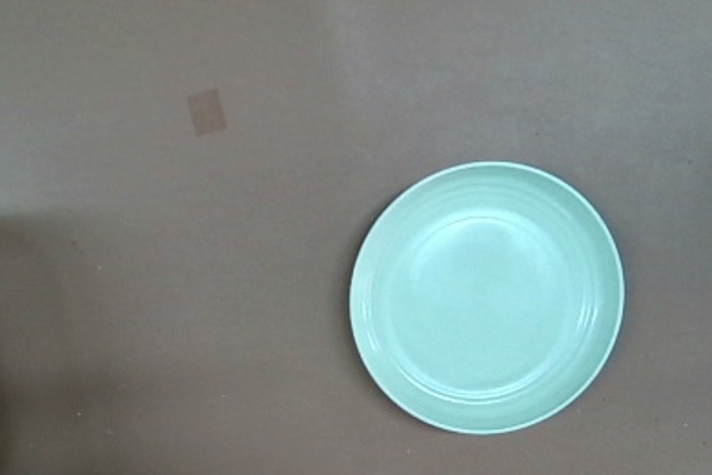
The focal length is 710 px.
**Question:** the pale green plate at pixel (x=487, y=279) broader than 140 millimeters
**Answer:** yep

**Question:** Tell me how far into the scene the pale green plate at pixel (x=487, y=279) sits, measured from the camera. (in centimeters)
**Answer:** about 52.8 centimeters

